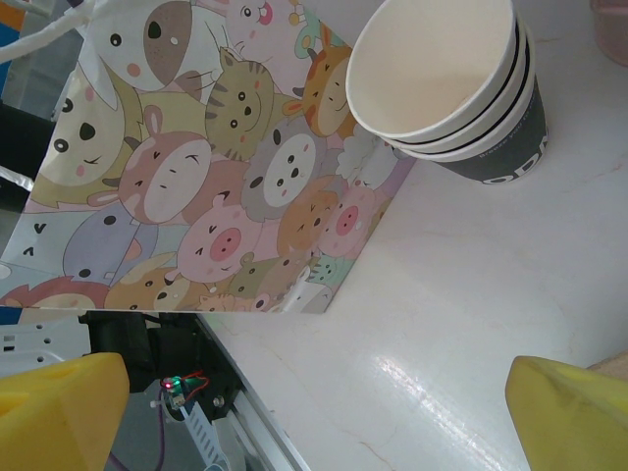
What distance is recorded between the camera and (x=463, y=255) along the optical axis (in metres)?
0.304

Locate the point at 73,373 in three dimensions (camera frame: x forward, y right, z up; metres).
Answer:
(0.079, -0.050, -0.029)

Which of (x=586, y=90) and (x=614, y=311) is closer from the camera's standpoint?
(x=614, y=311)

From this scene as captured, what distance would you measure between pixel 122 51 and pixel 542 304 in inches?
11.27

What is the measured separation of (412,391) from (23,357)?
34.7 centimetres

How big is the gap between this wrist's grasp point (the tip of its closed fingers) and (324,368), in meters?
0.297

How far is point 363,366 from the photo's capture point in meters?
0.346

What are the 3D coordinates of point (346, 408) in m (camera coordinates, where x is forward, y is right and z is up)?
(0.351, 0.032, -0.158)

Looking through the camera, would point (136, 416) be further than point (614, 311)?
Yes

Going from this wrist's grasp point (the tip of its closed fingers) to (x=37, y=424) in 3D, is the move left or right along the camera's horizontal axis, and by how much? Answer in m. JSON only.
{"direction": "left", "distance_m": 0.049}

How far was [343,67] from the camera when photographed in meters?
0.241

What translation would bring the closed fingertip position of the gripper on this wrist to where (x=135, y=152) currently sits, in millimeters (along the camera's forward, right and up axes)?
(87, -84, 73)

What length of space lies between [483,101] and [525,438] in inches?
5.58

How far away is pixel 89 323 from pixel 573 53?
494mm

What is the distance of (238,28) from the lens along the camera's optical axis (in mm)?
187

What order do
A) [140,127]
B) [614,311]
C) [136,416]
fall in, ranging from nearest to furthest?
[140,127], [614,311], [136,416]

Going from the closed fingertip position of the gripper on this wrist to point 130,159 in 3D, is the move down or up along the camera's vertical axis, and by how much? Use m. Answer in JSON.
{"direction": "up", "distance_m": 0.069}

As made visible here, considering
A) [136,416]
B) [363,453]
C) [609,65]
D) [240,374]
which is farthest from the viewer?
[136,416]

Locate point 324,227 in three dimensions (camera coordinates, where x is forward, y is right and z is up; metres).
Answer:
(0.314, 0.010, 0.007)

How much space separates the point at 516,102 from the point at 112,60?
0.187 metres

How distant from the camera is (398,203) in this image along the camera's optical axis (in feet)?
1.150

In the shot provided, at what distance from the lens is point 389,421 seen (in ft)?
1.056

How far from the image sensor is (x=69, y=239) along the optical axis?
0.186m

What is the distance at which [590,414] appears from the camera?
6.8cm

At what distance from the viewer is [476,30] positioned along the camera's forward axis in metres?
0.196

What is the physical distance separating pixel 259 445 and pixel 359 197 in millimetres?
292
